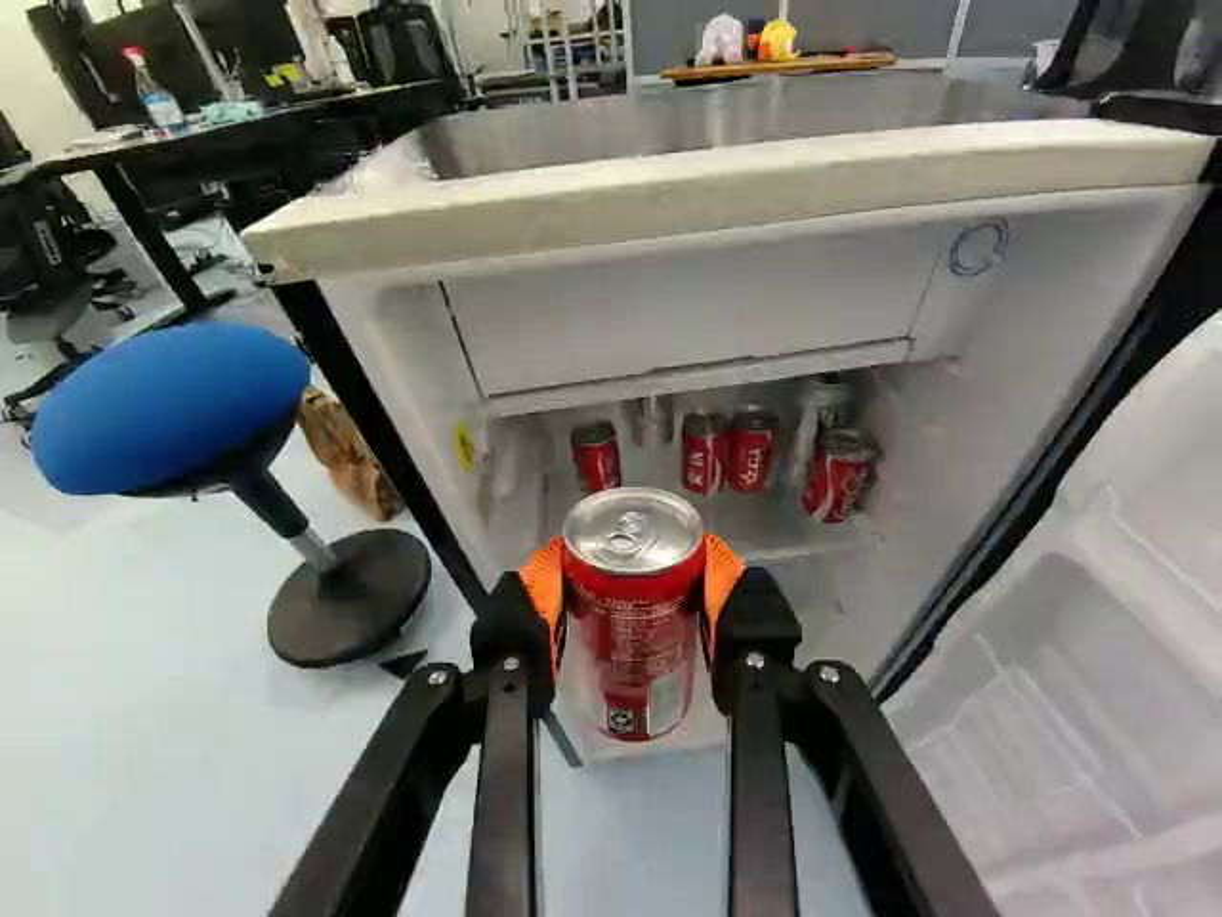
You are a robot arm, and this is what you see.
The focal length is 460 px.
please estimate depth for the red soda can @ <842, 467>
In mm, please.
Approximately 484 mm.
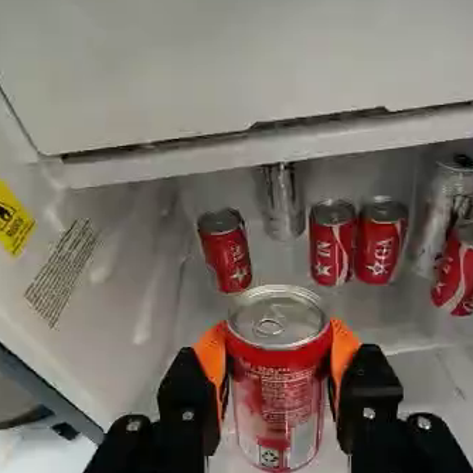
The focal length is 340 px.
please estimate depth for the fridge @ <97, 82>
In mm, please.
Approximately 169 mm.
